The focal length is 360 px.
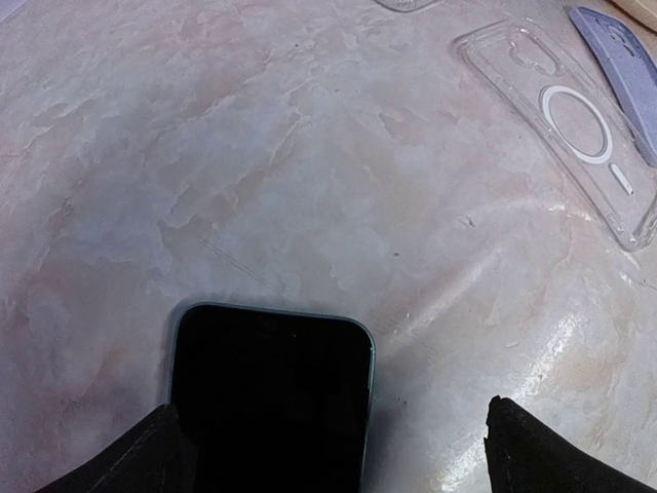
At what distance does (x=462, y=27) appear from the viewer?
18.6cm

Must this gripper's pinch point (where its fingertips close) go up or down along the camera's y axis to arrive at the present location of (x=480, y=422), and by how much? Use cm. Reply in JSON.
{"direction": "down", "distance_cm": 1.8}

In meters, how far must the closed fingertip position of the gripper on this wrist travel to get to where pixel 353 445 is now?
0.028

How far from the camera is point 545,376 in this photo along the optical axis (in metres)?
0.129

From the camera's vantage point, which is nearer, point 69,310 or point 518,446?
point 518,446

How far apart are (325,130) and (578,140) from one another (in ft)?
0.470

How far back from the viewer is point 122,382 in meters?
0.121

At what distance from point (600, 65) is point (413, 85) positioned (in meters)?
0.167

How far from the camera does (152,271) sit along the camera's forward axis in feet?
0.441

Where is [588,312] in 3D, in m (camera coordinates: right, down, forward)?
(0.121, 0.031, 0.138)

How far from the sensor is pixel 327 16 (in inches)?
7.13

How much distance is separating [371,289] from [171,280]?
0.078 m

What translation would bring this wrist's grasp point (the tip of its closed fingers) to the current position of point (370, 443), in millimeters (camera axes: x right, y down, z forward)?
(14, 21, 26)

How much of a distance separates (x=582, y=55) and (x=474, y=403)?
0.803 feet

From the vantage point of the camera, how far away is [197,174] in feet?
0.485

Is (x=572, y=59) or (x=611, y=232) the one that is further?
(x=572, y=59)

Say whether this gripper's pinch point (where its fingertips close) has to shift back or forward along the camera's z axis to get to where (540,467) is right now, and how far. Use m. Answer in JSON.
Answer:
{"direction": "back", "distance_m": 0.031}

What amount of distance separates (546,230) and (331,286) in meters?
0.103

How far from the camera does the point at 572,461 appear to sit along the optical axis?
0.182 ft

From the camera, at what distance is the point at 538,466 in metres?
0.065

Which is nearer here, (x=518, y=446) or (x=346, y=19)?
(x=518, y=446)

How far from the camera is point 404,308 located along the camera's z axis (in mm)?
135

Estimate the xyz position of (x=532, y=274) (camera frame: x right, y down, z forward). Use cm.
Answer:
(8.9, 1.2, 14.2)

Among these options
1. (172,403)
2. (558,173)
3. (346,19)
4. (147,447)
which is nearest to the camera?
(147,447)

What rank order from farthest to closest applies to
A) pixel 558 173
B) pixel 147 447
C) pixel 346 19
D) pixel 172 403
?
pixel 346 19 → pixel 558 173 → pixel 172 403 → pixel 147 447

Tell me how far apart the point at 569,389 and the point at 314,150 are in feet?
0.510

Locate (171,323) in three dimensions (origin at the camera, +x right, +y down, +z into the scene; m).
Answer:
(-0.061, 0.029, 0.129)
